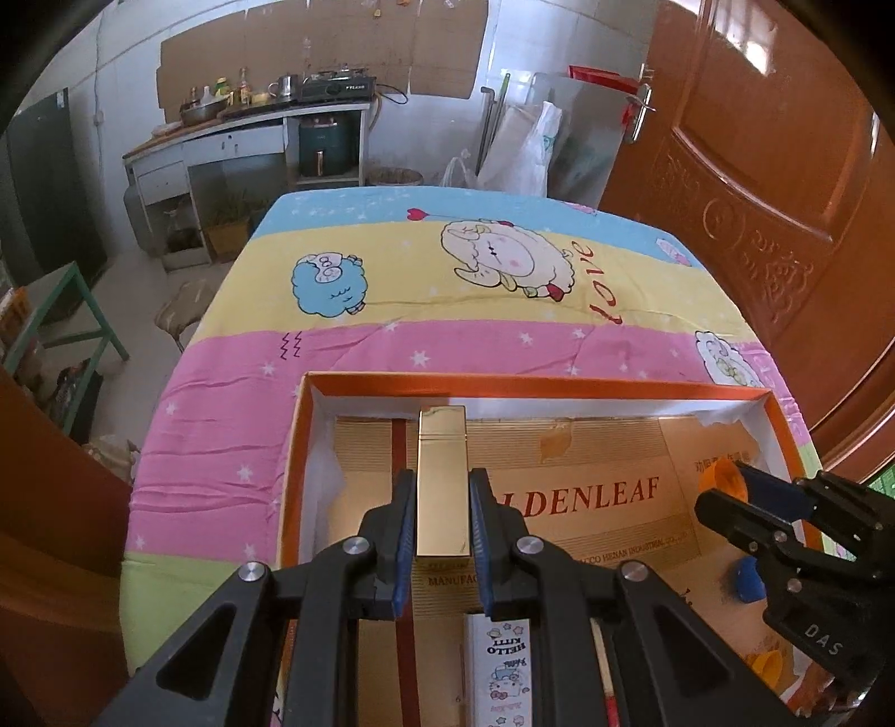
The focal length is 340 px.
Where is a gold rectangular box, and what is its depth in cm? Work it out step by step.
Pixel: (442, 473)
Endpoints: (417, 481), (467, 481)
Span in the image = 467 - 417 = 50 px
Physical span ≈ 1.8 cm
Depth = focal length × physical span / span in the image = 340 × 1.8 / 50 = 12.2 cm
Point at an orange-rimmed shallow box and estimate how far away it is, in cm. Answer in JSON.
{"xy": [601, 465], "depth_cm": 15.3}
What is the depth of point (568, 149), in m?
1.193
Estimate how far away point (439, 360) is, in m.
0.184
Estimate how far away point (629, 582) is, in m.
0.062
